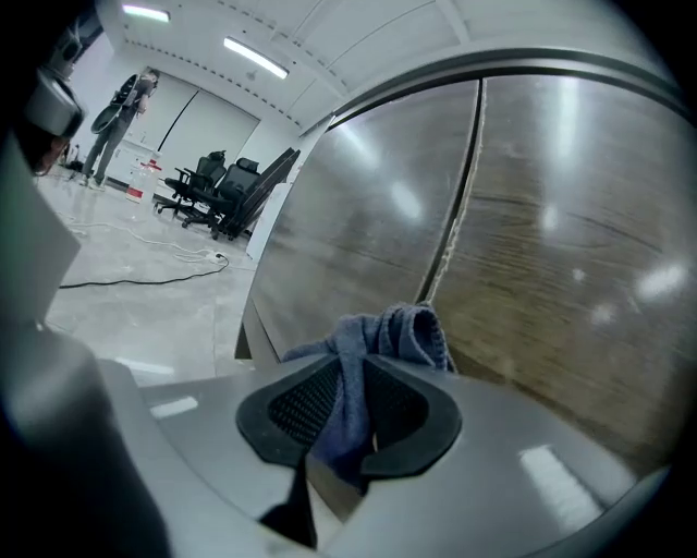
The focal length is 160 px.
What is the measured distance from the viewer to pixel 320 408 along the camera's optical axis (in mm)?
77

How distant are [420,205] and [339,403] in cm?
15.4

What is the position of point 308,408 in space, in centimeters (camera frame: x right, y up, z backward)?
(-2.4, -6.8, -6.9)

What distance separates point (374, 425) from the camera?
0.084 metres

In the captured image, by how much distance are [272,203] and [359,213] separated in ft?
5.334

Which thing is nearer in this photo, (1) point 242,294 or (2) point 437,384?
(2) point 437,384

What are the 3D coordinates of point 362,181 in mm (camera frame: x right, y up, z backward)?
(8, 112, -178)

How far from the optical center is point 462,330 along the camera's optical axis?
78mm

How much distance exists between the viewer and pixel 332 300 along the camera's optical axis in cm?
15.8

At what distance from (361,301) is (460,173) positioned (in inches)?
5.08

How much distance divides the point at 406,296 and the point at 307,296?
0.403 ft

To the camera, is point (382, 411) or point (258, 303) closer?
point (382, 411)

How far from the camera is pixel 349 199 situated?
0.185 meters

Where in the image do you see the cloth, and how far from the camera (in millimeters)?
(399,327), 101 millimeters

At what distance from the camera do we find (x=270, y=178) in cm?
205.5

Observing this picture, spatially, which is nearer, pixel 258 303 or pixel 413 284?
pixel 413 284

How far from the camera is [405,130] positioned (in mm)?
152

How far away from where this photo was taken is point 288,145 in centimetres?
287.7
